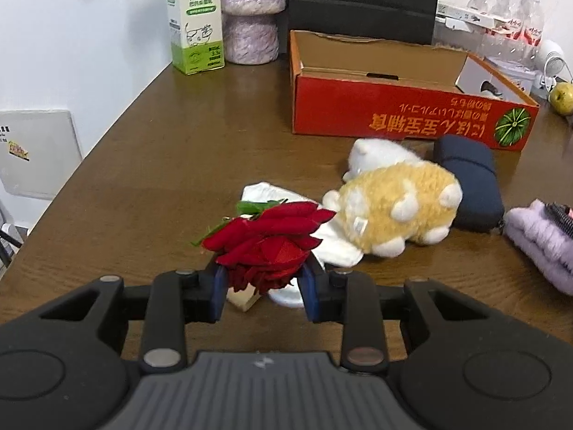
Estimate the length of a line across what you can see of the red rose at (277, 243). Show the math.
Real size ≈ 2.6 cm
Opposite edges: (258, 214), (296, 272)
Apparent size = √((296 - 258)² + (272 - 214)²) = 69 px
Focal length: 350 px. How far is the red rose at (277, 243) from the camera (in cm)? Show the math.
Depth = focal length · real size / apparent size = 350 · 2.6 / 69 = 13.2 cm
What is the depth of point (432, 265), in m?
0.24
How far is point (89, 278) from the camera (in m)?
0.23
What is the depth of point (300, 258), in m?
0.12
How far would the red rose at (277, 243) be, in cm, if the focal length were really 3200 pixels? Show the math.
Depth = focal length · real size / apparent size = 3200 · 2.6 / 69 = 120.6 cm
